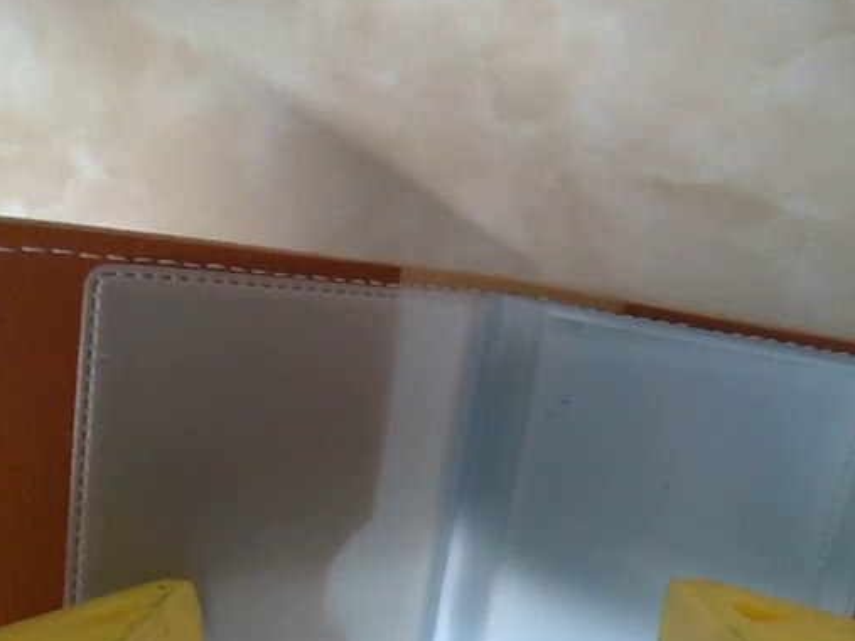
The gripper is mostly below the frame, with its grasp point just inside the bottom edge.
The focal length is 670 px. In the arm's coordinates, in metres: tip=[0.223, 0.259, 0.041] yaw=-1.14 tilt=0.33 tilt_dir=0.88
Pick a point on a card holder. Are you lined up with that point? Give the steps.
Card holder: pixel (432, 501)
Where the gripper would land: (448, 545)
Error right in the picture ≈ -0.003 m
Error up in the picture ≈ 0.009 m
Picture right, in the arm's axes = (cos(yaw), sin(yaw)) = (cos(-1.14), sin(-1.14)) = (0.418, -0.909)
Picture up, in the arm's axes = (-sin(yaw), cos(yaw)) = (0.909, 0.418)
Move = error right × picture right + error up × picture up = -0.003 × (0.418, -0.909) + 0.009 × (0.909, 0.418) = (0.007, 0.006) m
Goal = tip + move = (0.223, 0.259) + (0.007, 0.006) = (0.230, 0.265) m
Length of the move = √(0.007² + 0.006²) = 0.009 m
Lined up (within 0.02 m)? 0.009 < 0.02, so yes
